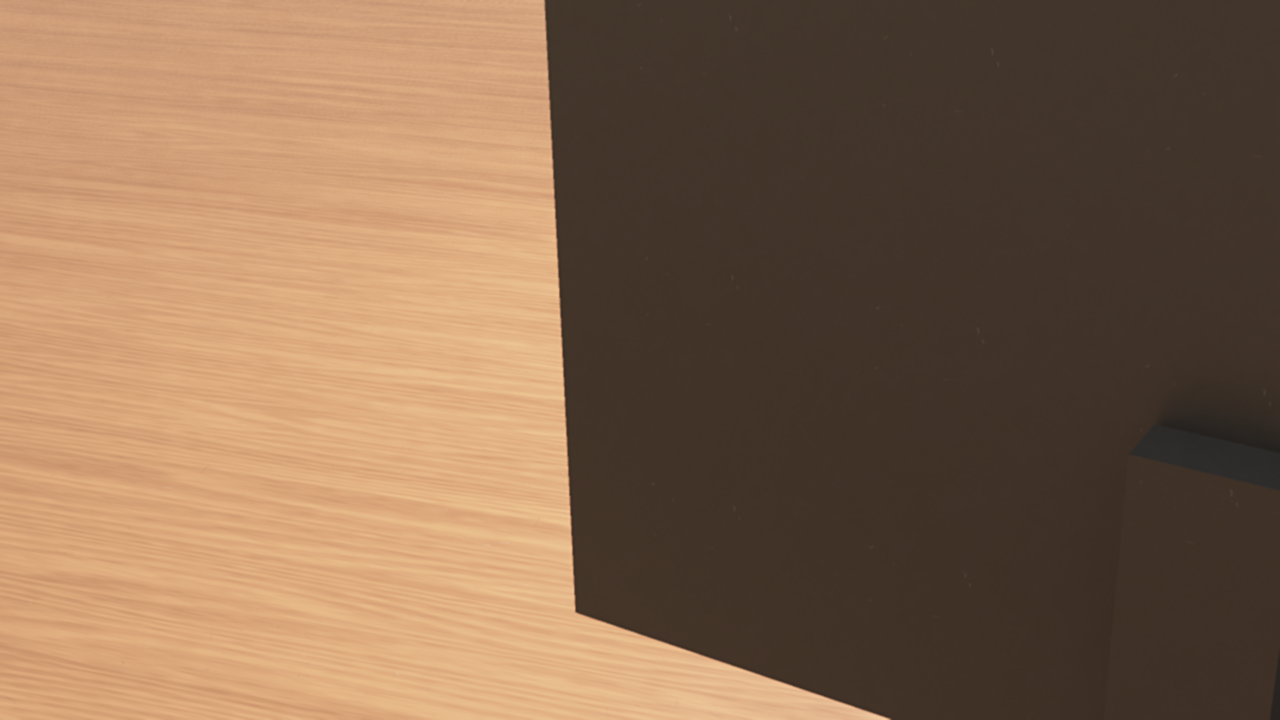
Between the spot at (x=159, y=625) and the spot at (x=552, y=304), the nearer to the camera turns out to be the spot at (x=159, y=625).
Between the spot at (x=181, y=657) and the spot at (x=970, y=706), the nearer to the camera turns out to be the spot at (x=970, y=706).
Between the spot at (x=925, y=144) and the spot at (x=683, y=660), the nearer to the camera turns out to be the spot at (x=925, y=144).
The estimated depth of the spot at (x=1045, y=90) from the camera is sixty centimetres.
